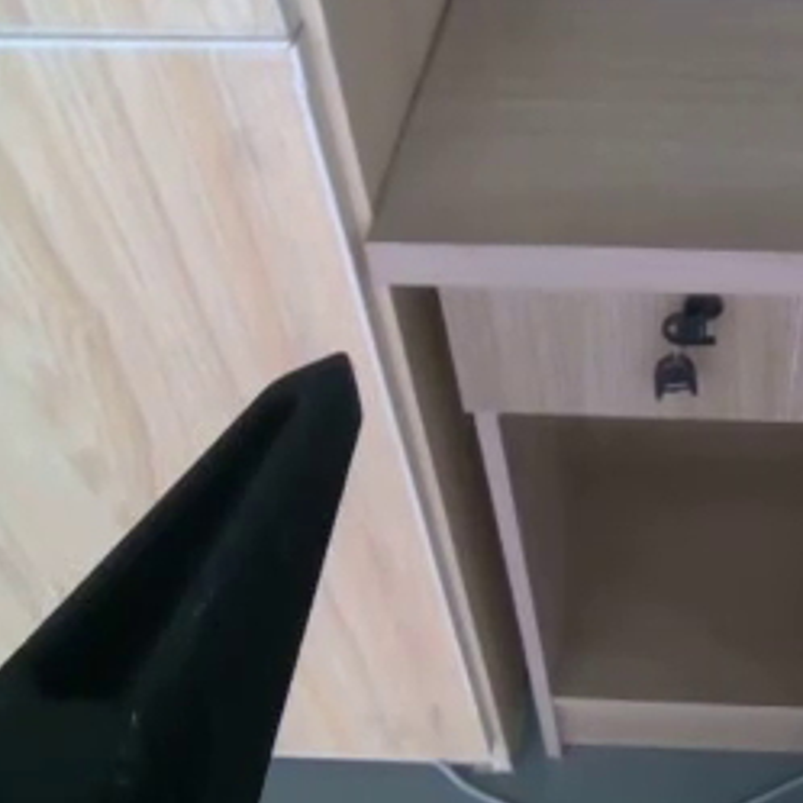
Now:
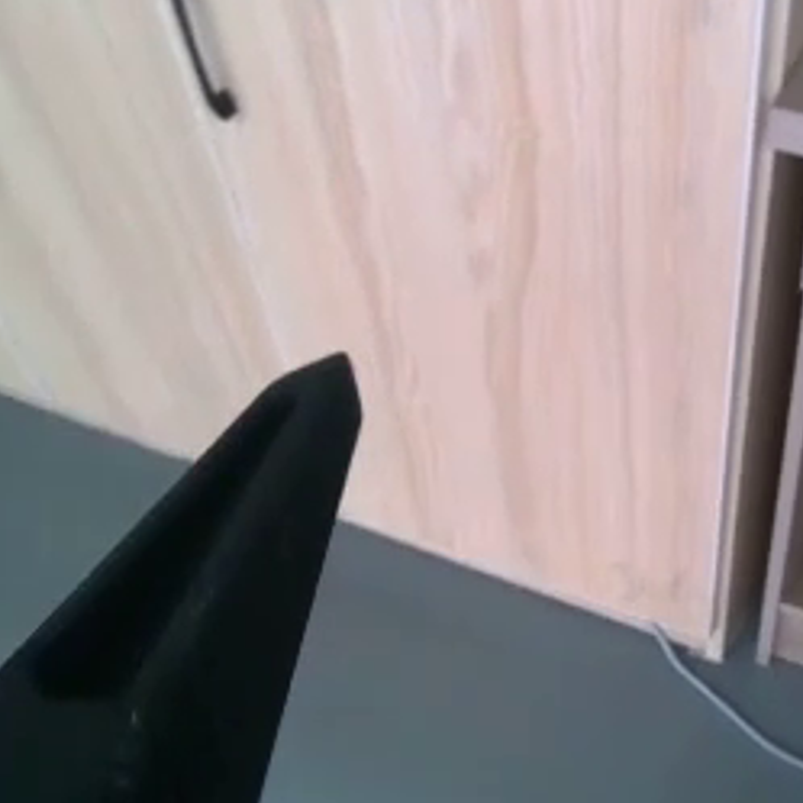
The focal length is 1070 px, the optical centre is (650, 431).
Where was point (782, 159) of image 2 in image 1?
[399, 292]
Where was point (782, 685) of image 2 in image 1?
[579, 773]
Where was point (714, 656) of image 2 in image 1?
[502, 766]
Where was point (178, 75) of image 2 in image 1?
out of view
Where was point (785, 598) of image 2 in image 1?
[556, 693]
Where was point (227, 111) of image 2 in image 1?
out of view
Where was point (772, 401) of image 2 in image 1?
[478, 514]
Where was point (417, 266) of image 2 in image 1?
[13, 483]
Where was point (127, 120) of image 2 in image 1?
out of view
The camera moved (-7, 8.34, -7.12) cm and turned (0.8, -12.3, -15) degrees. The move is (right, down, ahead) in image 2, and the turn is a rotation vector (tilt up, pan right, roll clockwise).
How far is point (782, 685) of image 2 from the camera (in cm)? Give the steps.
Match in image 1: (579, 773)
Lens distortion: small
With the camera's turn undone = (579, 773) rotated by (-0.8, 12.3, 15) degrees = (718, 789)
Shift in y = 789 - 685 = 104 px
Pixels from centre = 789 - 431 = 358 px
Depth = (focal length * move down - pixels from centre * move ahead) / shift = (1070 * 8.34 - 358 * (-7.12)) / 104 = (8923.8 - (-2548.96)) / 104 = 11472.76 / 104 = 110.3 cm
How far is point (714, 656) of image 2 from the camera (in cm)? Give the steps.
Match in image 1: (502, 766)
Lens distortion: small
With the camera's turn undone = (502, 766) rotated by (-0.8, 12.3, 15) degrees = (647, 758)
Shift in y = 758 - 656 = 102 px
Pixels from centre = 758 - 431 = 327 px
Depth = (focal length * move down - pixels from centre * move ahead) / shift = (1070 * 8.34 - 327 * (-7.12)) / 102 = (8923.8 - (-2328.24)) / 102 = 11252.04 / 102 = 110.3 cm
